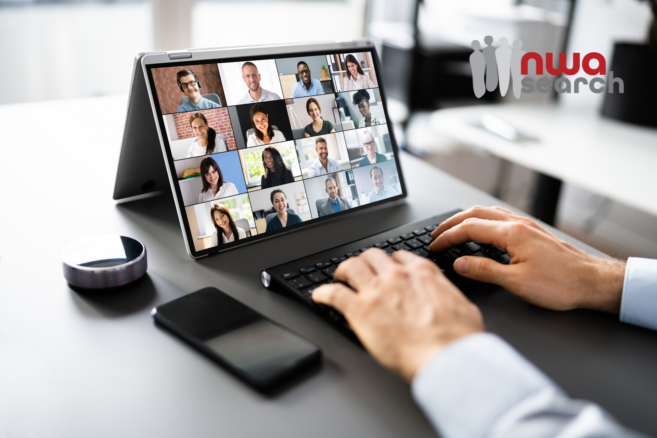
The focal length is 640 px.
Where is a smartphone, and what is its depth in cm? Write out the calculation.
Position in the image: (238, 337)
Edges: (154, 307), (307, 368)
Size in pixels = sqrt((307 - 154)^2 + (368 - 307)^2) = 165 px
Physical size: about 13.3 cm
Depth = focal length * physical size / size in pixels = 640 * 13.3 / 165 = 51.6 cm
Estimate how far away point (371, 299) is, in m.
0.520
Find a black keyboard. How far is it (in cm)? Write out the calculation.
Position in the image: (386, 242)
Edges: (262, 281), (502, 249)
Size in pixels = sqrt((502 - 262)^2 + (281 - 249)^2) = 242 px
Physical size: about 23.8 cm
Depth = focal length * physical size / size in pixels = 640 * 23.8 / 242 = 62.9 cm
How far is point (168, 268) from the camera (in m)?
0.630
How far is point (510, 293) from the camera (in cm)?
61.7
